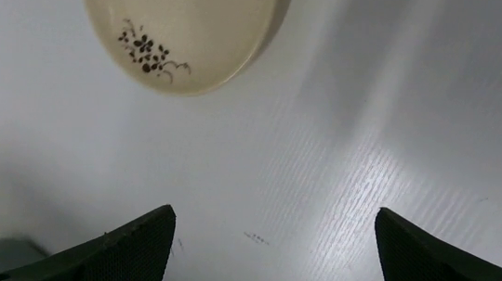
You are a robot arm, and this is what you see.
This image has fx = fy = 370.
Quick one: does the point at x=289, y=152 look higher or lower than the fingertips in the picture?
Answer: higher
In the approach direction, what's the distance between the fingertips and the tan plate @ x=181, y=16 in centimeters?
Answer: 15.1 centimetres
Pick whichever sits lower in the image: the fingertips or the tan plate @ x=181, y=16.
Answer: the fingertips
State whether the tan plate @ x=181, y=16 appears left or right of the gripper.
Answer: left
